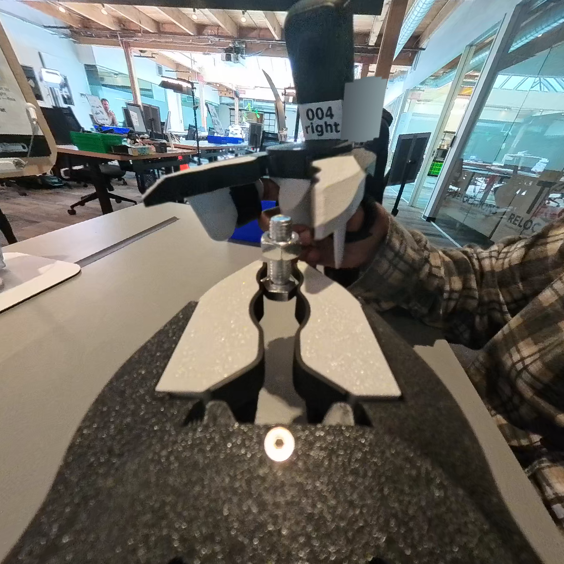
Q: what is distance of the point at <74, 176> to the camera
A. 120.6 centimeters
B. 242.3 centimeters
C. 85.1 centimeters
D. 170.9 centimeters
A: B. 242.3 centimeters
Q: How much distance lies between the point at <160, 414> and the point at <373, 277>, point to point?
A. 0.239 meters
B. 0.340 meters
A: A. 0.239 meters
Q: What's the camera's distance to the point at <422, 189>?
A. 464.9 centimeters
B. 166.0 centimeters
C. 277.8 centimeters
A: A. 464.9 centimeters
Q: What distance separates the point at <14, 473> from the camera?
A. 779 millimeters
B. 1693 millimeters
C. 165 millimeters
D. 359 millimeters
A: C. 165 millimeters
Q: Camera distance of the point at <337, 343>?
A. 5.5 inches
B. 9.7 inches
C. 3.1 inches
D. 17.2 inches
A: C. 3.1 inches
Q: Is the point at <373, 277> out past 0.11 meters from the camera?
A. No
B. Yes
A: B. Yes
